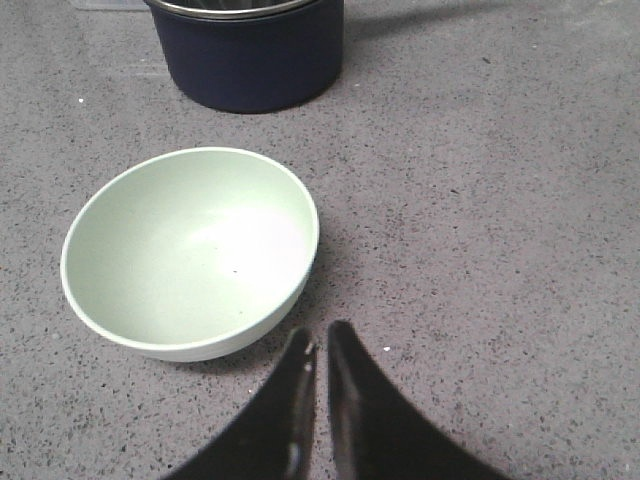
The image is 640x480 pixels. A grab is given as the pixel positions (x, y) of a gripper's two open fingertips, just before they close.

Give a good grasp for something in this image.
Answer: [[42, 327], [149, 287]]

